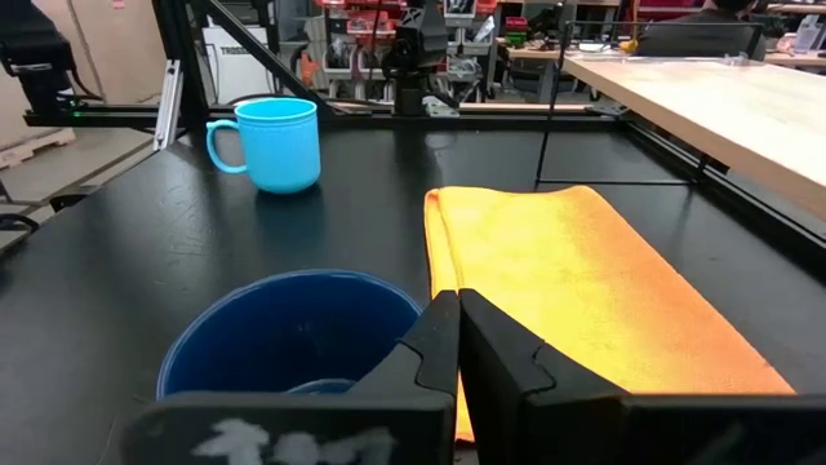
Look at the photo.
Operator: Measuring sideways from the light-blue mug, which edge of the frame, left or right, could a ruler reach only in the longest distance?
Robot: right
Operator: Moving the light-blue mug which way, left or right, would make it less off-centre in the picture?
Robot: right
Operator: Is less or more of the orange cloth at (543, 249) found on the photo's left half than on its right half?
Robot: less
